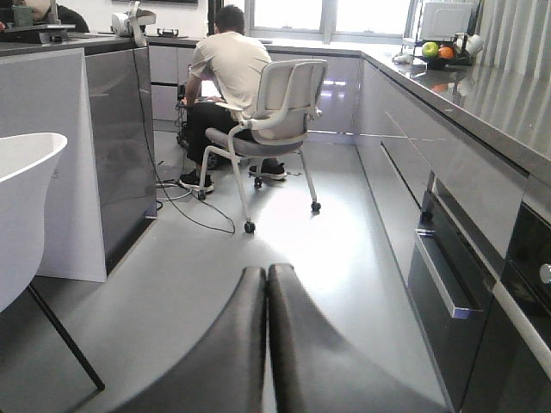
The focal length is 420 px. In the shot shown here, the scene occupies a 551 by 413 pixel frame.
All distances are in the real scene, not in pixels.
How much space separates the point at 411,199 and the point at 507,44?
1.308m

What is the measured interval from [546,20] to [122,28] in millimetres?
1873

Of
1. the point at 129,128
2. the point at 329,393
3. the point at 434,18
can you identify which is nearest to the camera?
the point at 329,393

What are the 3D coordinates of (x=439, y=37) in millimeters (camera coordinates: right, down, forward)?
(1132, -975, 2785)

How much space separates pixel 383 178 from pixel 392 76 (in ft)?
1.730

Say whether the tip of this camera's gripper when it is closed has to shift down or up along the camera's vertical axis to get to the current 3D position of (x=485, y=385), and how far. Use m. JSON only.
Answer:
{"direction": "down", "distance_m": 0.389}

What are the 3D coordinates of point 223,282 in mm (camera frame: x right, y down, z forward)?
(-171, 390, 1740)

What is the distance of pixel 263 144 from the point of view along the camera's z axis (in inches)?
85.01

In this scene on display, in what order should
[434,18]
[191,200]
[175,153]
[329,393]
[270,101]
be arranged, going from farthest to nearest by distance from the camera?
[175,153] > [434,18] > [191,200] > [270,101] > [329,393]

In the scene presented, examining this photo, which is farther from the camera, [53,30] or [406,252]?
[406,252]

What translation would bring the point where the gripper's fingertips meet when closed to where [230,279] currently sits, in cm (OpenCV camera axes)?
(-14.5, 35.1, 164.3)

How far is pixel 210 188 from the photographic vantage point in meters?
2.641

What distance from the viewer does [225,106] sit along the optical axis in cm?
211.7

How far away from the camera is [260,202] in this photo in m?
2.535

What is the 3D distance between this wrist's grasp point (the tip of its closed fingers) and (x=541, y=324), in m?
0.747

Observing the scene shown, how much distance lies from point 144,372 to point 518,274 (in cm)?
104.2

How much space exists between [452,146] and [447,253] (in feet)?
0.971

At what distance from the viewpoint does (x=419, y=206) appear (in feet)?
4.881

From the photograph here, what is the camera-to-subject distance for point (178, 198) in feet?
8.397

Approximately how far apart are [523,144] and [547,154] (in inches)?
2.55

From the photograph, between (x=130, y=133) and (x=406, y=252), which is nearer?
(x=406, y=252)

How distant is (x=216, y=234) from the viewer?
213.6 cm

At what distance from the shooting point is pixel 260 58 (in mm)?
2254

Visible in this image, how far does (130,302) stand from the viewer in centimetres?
159.4

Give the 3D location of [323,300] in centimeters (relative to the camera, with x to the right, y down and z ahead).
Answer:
(22.6, 44.2, 165.7)

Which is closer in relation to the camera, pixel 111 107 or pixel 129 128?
pixel 111 107

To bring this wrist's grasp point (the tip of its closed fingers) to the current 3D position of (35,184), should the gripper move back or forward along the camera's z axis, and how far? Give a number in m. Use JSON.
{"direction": "forward", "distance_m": 0.690}
